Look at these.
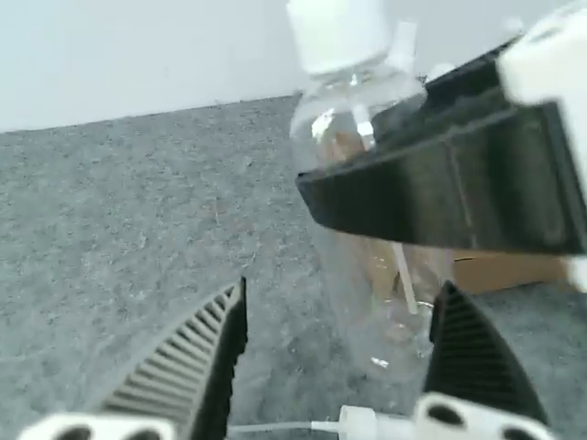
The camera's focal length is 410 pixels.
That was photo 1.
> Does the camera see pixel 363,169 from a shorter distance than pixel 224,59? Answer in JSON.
{"result": true}
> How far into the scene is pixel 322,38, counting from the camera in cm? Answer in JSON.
{"result_cm": 10.7}
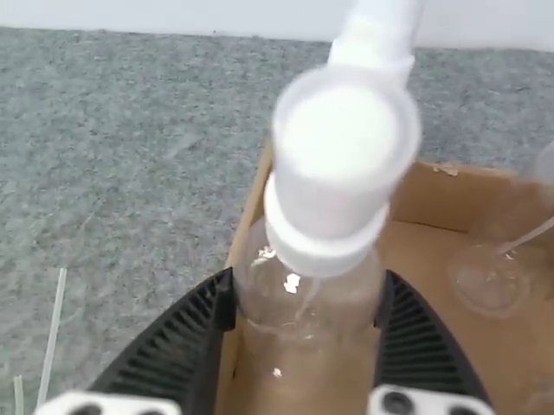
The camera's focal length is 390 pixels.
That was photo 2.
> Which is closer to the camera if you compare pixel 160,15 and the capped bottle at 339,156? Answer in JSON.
{"result": "capped bottle at 339,156"}
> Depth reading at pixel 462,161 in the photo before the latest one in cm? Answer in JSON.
{"result_cm": 7.7}
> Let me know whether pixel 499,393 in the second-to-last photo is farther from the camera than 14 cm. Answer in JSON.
{"result": false}
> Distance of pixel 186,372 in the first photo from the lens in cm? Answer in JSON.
{"result_cm": 8.7}
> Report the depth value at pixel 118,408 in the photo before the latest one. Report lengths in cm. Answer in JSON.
{"result_cm": 7.7}
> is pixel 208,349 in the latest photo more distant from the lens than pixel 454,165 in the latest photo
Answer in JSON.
{"result": false}
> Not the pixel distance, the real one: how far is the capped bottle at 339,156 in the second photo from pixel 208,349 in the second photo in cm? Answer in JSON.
{"result_cm": 5.9}
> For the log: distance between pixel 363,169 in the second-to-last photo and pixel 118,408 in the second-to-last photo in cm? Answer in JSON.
{"result_cm": 6.9}
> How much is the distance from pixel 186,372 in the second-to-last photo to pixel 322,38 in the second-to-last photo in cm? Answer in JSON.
{"result_cm": 8.7}
